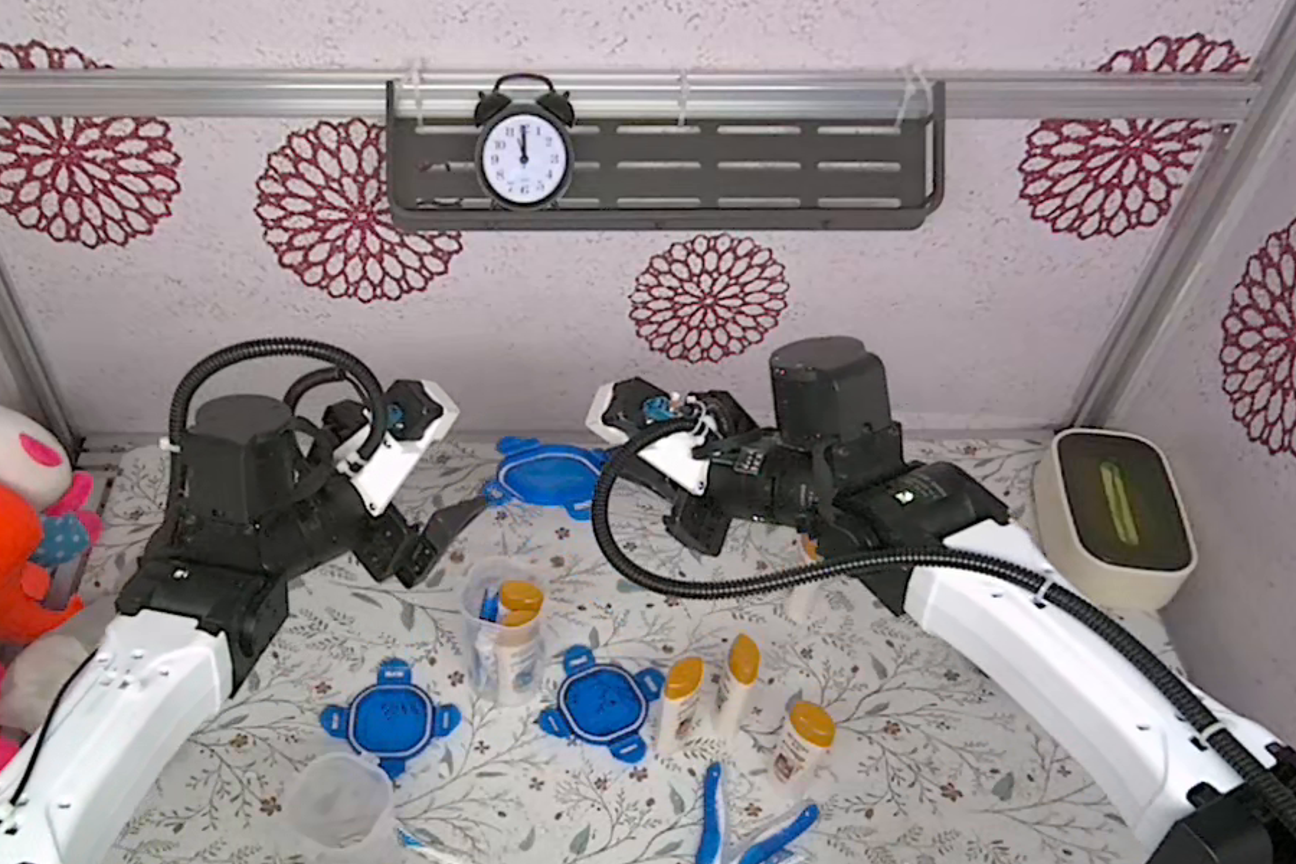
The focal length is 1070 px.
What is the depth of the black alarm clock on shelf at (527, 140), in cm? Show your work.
Endpoints: (527, 71), (527, 209)
Real span: about 12.2 cm
Span in the image = 209 - 71 = 138 px
Depth = focal length * real span / span in the image = 1070 * 12.2 / 138 = 94.6 cm
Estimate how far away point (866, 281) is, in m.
1.135
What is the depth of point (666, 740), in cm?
96.7
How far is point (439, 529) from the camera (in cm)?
73.2
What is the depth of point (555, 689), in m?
1.027
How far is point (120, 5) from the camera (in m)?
0.903
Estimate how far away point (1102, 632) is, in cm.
52.5
